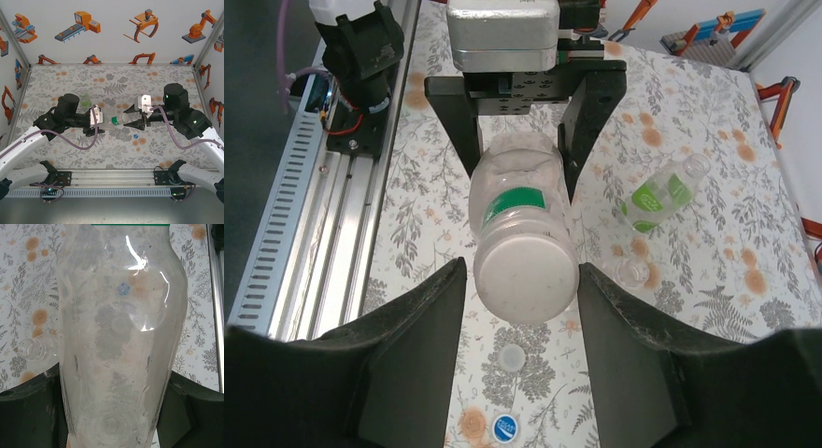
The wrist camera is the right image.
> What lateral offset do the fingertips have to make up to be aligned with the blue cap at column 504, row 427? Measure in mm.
21 millimeters left.
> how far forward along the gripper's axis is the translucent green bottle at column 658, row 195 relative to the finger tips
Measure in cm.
25.2 centimeters.
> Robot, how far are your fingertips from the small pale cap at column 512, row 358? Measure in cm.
32.5 centimeters.
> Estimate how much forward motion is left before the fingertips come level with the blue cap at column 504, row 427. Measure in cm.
0.6 centimeters.
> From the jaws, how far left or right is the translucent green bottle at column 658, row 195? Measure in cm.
17.2 centimeters right.
